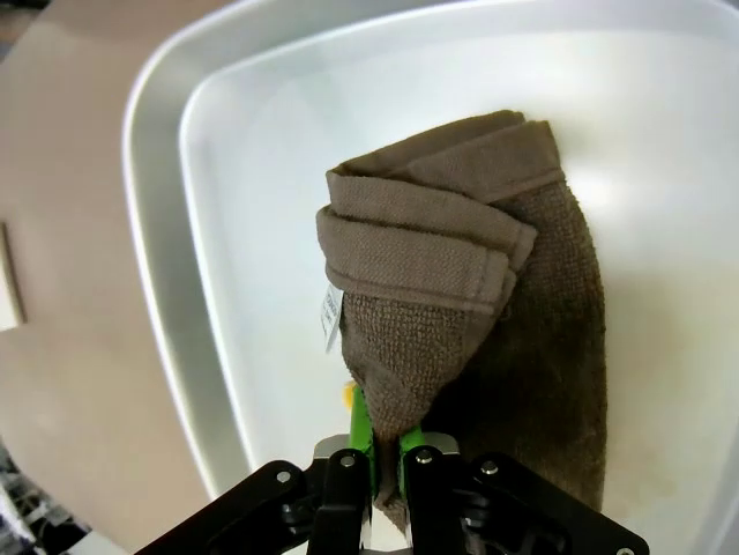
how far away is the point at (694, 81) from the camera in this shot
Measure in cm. 10.0 centimeters
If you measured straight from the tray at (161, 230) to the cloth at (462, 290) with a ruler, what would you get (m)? 0.143 meters
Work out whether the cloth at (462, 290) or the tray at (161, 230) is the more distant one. the tray
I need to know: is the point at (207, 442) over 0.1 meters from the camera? yes
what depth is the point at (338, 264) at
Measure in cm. 12.0 centimeters
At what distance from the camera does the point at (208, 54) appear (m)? 0.151 meters
